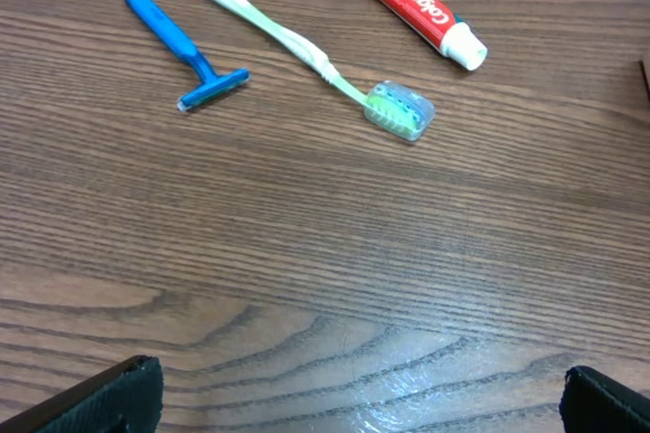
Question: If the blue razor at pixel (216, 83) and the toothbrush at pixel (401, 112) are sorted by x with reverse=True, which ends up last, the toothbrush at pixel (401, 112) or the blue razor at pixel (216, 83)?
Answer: the blue razor

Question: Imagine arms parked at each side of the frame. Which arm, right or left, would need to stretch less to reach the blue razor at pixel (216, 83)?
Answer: left

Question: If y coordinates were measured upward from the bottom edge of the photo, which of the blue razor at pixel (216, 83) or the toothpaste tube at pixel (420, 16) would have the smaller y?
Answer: the blue razor

